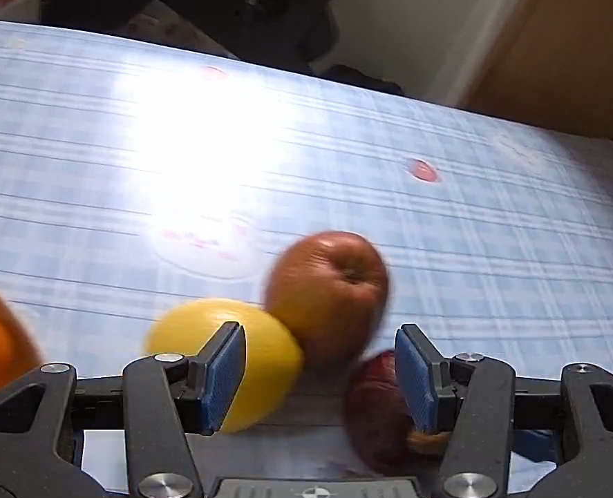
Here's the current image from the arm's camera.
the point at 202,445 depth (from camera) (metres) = 0.21
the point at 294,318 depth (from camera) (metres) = 0.22
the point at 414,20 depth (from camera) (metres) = 1.14
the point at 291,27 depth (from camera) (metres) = 0.93
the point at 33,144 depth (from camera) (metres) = 0.28
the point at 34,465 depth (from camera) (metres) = 0.06
